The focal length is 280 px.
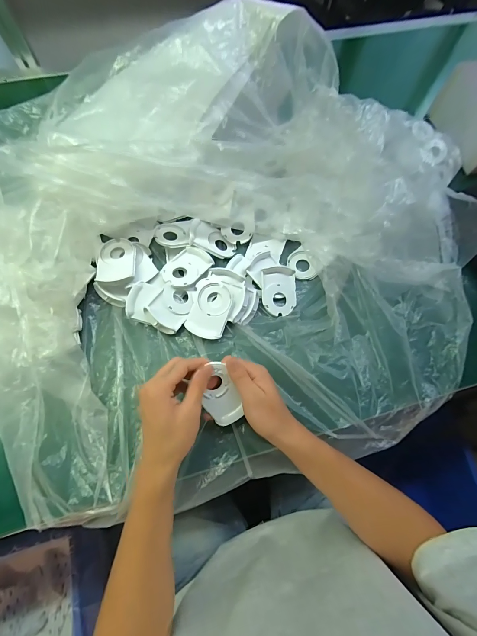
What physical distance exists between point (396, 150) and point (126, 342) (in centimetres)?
57.4

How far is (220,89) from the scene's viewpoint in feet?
1.325

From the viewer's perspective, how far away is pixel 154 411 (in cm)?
29.0

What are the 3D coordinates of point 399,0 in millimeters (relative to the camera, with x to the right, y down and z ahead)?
(716, -1416, 1246)

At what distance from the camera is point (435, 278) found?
0.430 metres

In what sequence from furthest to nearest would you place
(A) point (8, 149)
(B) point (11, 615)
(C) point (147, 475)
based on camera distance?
(B) point (11, 615) > (A) point (8, 149) > (C) point (147, 475)

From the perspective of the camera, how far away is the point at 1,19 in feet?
1.952

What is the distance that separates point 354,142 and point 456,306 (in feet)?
0.953

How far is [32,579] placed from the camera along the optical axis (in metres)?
0.926

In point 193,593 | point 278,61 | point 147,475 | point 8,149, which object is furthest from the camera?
point 278,61

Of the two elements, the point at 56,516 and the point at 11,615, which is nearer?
the point at 56,516

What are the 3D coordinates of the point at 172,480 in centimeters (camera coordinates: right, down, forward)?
(-7.0, 17.1, 29.5)

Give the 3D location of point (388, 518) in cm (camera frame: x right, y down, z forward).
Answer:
(17.0, 22.7, 31.6)

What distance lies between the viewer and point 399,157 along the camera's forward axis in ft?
1.622

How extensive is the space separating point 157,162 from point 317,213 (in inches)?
10.58

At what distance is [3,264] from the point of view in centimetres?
34.5

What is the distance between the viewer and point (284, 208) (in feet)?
1.614

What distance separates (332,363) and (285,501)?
315 millimetres

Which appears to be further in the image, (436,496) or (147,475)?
(436,496)

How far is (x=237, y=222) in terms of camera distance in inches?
18.95

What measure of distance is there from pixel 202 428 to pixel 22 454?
21.3 centimetres

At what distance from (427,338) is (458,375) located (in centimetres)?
6.2

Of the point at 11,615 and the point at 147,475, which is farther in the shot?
the point at 11,615
